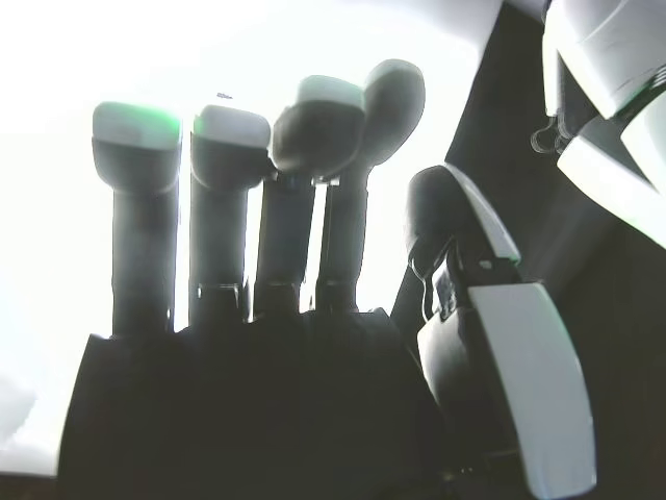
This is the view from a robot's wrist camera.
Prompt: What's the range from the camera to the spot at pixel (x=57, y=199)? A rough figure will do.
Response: 325 millimeters

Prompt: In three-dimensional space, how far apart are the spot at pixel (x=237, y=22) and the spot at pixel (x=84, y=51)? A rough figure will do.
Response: 144 millimeters

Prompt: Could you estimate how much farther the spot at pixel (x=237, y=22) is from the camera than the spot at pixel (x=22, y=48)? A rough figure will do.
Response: 63 millimeters

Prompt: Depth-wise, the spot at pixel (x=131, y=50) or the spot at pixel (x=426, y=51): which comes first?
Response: the spot at pixel (x=131, y=50)

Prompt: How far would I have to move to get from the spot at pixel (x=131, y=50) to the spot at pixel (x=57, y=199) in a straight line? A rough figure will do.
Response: 165 millimeters

